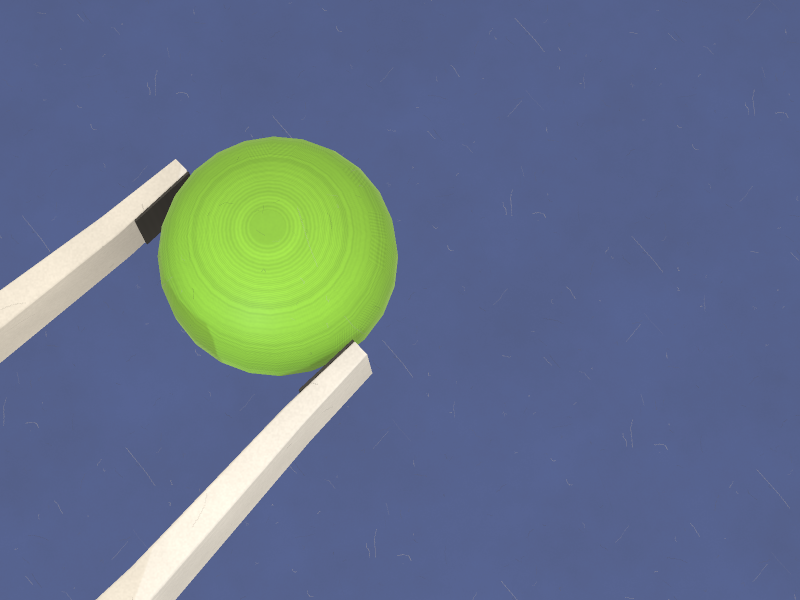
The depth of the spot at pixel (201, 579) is 5.5 feet.
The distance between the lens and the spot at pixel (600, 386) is 5.7 feet.
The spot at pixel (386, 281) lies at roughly 2.6 feet from the camera.
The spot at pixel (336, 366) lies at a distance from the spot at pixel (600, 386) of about 3.1 feet.
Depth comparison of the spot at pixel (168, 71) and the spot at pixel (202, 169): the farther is the spot at pixel (168, 71).
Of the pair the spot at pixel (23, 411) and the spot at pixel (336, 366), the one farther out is the spot at pixel (23, 411).
